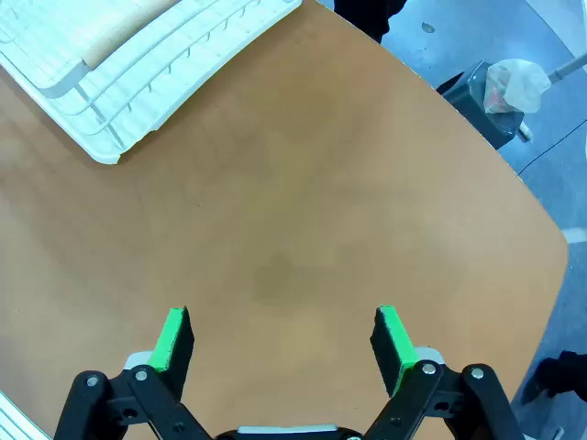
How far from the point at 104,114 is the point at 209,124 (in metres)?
0.113

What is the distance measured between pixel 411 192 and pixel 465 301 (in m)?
0.141

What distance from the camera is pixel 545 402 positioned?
1.152 meters

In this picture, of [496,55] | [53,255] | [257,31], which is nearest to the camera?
[53,255]

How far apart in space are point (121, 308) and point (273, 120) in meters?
0.233

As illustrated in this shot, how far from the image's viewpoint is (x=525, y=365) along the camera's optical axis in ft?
1.151

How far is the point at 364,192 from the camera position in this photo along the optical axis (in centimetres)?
33.0

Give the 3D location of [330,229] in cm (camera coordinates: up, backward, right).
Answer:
(-0.3, -31.8, 3.5)

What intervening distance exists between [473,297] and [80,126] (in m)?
0.468

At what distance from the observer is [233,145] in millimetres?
309

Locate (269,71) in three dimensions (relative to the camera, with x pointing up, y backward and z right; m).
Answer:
(0.164, -0.326, -0.027)

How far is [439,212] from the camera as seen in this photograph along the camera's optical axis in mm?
345

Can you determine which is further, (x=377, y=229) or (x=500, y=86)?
(x=500, y=86)

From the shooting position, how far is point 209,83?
1.024 ft

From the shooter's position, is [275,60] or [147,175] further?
[275,60]

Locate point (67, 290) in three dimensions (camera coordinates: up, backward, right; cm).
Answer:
(-6.1, -26.1, -21.6)

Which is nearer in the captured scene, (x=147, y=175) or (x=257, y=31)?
(x=147, y=175)

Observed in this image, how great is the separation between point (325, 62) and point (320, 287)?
24.3cm

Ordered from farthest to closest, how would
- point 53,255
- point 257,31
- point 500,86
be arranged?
point 500,86 → point 257,31 → point 53,255

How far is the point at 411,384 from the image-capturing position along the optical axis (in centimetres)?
9.7

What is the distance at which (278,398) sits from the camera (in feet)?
0.948

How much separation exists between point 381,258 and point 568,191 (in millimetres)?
1714

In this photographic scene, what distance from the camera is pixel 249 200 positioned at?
0.306m
